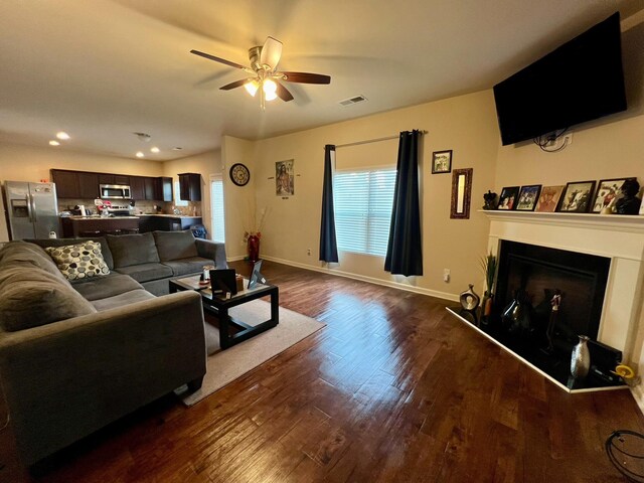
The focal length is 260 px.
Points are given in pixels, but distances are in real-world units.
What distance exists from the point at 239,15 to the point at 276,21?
0.26m

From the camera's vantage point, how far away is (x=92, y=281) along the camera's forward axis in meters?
2.69

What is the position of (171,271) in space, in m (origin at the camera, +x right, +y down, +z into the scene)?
(-1.93, 0.38, 3.29)

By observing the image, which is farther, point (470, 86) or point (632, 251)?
point (470, 86)

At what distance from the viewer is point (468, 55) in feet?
7.75

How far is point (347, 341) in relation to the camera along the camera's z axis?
7.98ft

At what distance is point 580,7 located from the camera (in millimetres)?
1796

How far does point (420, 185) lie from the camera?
3.60m

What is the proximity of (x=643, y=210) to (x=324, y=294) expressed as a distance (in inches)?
120

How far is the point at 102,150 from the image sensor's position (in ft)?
21.9

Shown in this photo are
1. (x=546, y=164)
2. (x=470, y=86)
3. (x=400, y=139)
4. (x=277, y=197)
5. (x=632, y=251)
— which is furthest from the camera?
(x=277, y=197)

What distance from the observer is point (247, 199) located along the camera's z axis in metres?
5.64

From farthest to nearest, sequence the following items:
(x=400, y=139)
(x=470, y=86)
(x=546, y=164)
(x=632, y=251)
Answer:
(x=400, y=139) → (x=470, y=86) → (x=546, y=164) → (x=632, y=251)

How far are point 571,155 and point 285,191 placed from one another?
419 cm

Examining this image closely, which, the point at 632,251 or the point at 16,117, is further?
the point at 16,117

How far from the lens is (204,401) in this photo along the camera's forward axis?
5.48ft

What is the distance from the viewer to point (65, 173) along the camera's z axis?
646 centimetres

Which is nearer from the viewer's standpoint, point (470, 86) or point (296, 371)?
point (296, 371)

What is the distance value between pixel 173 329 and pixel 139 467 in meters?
0.64

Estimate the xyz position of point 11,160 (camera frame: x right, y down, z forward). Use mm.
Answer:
(-6991, -1824, 5789)

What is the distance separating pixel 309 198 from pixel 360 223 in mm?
1187

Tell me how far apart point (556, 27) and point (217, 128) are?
15.1 ft

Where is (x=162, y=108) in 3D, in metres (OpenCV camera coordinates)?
(-2.30, -1.92, 3.71)
